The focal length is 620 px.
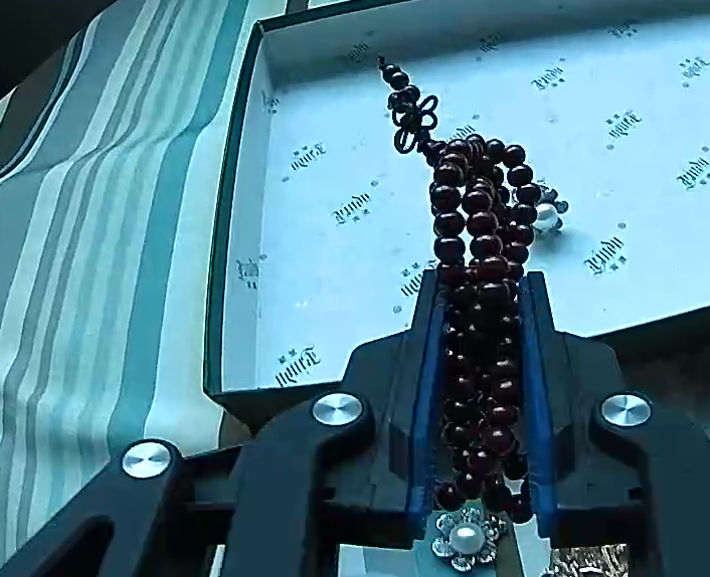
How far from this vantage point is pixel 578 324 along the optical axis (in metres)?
0.216

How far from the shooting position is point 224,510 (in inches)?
3.00

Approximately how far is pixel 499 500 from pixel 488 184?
0.066 meters

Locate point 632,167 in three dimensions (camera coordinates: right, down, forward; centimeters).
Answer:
(12.0, -5.0, 24.4)

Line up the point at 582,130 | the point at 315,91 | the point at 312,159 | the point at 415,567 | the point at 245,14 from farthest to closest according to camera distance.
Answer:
the point at 245,14, the point at 315,91, the point at 312,159, the point at 582,130, the point at 415,567

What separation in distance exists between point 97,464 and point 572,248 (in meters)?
0.214

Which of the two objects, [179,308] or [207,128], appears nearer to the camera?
[179,308]

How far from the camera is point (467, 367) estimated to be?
0.115 metres

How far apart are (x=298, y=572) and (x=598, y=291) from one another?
19.0 centimetres

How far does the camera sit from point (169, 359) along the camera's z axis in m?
0.254

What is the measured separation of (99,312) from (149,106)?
6.54 inches

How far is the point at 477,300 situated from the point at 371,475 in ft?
0.164

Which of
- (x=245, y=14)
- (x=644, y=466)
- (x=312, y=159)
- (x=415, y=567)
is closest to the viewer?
(x=644, y=466)

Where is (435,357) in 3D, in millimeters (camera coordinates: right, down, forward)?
(12, 11, 97)

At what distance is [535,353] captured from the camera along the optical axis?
0.095 metres

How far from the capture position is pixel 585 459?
75 mm

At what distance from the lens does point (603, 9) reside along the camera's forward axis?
295 mm

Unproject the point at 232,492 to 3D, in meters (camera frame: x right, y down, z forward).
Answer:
(-0.017, 0.028, 0.079)

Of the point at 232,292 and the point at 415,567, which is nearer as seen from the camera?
the point at 415,567

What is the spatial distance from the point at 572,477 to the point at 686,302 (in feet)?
0.544

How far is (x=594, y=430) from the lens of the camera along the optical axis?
3.01 inches

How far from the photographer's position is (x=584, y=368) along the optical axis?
89 millimetres

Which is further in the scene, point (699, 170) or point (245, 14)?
point (245, 14)
